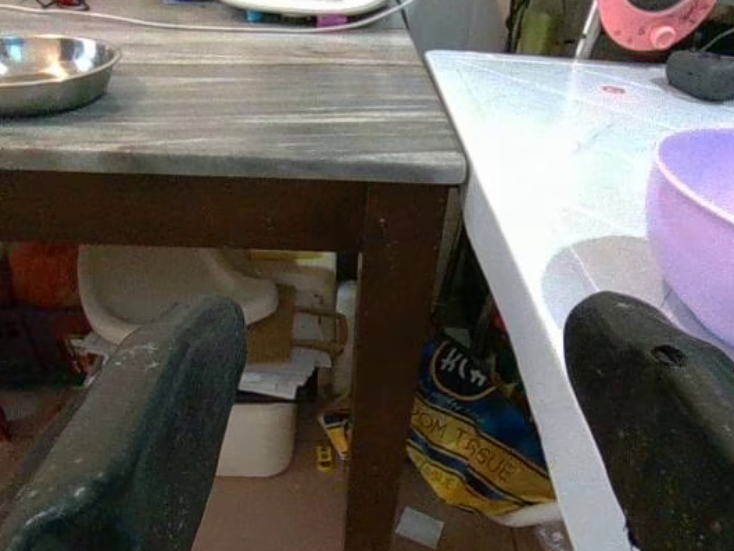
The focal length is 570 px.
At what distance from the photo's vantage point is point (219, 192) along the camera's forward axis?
40.9 cm

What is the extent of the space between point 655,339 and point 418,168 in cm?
32.9

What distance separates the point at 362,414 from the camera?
569mm

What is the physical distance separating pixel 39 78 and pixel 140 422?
0.483m

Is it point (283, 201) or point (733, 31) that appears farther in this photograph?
point (733, 31)

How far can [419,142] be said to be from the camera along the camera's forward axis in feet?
1.394

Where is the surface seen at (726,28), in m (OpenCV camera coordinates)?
(0.408, -0.280, 0.672)

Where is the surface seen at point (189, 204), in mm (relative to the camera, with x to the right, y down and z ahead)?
(-125, -50, 414)

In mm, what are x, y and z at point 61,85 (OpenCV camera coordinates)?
(-205, -128, 400)

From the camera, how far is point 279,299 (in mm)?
901

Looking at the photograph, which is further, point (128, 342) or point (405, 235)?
point (405, 235)

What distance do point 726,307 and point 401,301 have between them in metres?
0.275

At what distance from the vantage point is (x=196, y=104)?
17.74 inches

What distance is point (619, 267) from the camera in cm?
28.8

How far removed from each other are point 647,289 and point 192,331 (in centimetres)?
24.8

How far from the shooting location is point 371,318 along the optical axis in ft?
1.591

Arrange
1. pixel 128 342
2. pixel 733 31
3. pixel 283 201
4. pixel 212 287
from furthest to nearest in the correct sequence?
pixel 212 287, pixel 733 31, pixel 283 201, pixel 128 342

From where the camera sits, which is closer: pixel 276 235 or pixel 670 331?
pixel 670 331

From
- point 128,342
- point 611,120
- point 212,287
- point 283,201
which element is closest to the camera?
point 128,342

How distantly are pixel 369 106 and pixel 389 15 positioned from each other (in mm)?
353

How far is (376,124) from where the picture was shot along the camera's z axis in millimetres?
446

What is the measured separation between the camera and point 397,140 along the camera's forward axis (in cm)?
42.2

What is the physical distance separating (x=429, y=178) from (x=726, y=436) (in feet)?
1.154
